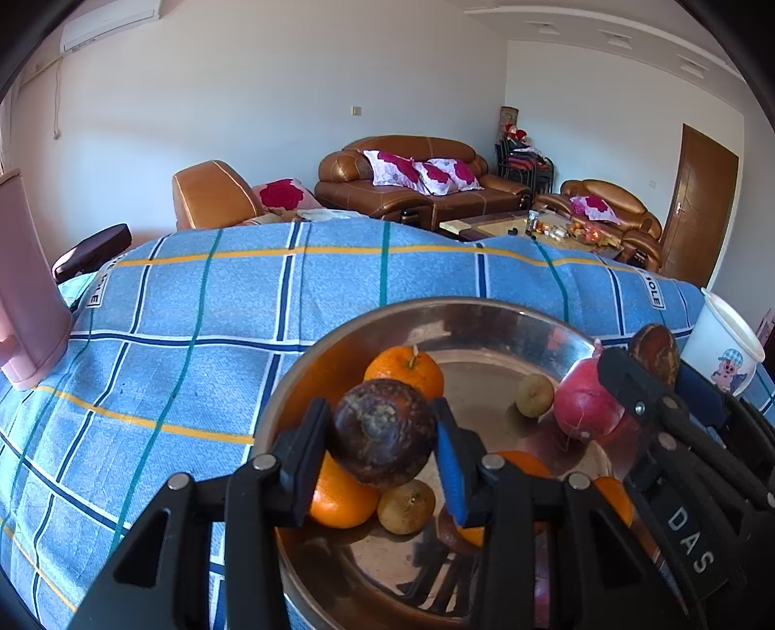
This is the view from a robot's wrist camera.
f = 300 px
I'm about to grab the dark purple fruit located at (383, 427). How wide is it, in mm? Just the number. 38
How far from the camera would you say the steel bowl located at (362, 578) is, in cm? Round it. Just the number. 10
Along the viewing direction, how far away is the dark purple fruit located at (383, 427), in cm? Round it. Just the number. 10
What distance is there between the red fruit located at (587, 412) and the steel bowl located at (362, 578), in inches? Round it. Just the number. 6
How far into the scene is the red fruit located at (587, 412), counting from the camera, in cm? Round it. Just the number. 13
